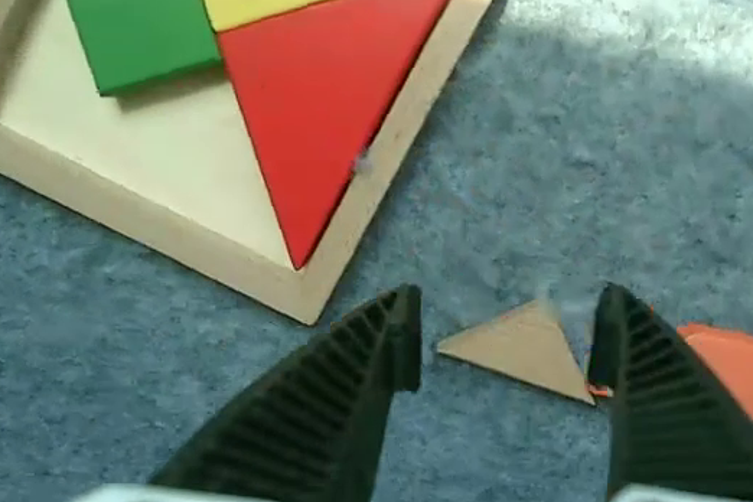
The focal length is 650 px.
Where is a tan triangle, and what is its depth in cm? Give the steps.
Location: (521, 345)
Endpoints: (514, 378), (541, 300)
Span in the image = sqrt((541 - 514)**2 + (378 - 300)**2) = 83 px
Actual span ~ 2.4 cm
Distance = focal length * actual span / span in the image = 650 * 2.4 / 83 = 18.8 cm
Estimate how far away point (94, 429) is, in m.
0.198
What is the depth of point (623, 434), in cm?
8.6
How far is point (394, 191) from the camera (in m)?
0.187
